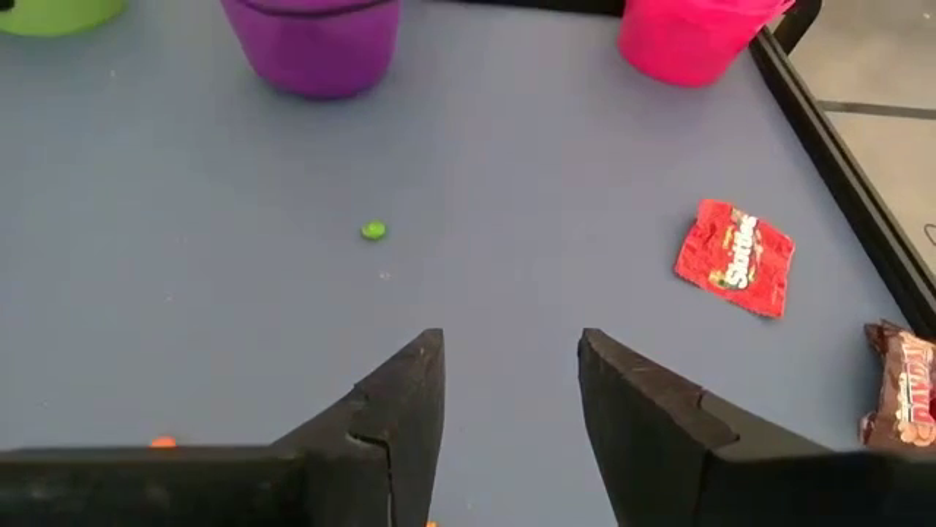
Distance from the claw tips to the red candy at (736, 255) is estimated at 28.2 centimeters.
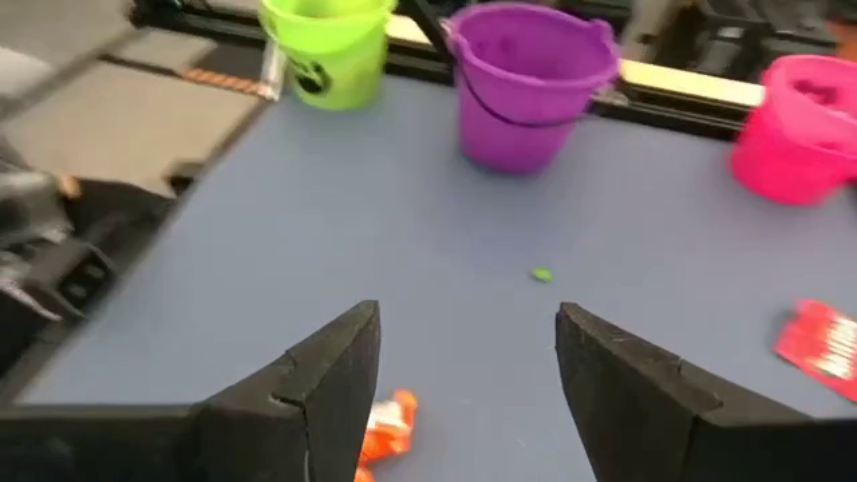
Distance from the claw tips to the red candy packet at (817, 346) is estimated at 41.5 centimeters.
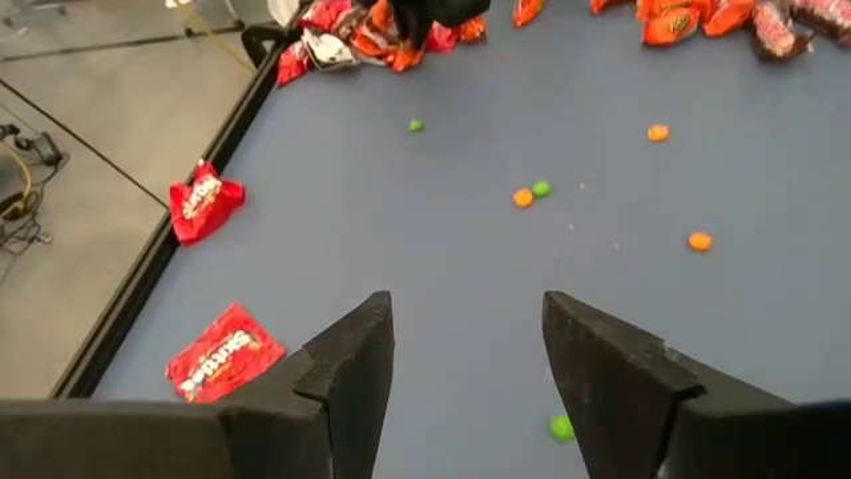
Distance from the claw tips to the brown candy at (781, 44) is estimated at 44.7 centimeters.
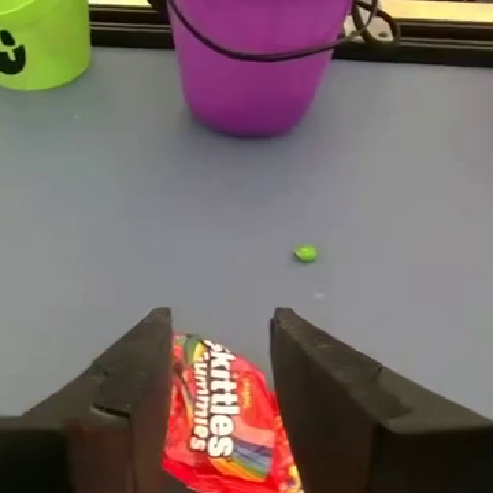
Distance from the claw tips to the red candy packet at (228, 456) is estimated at 11.5 centimeters.
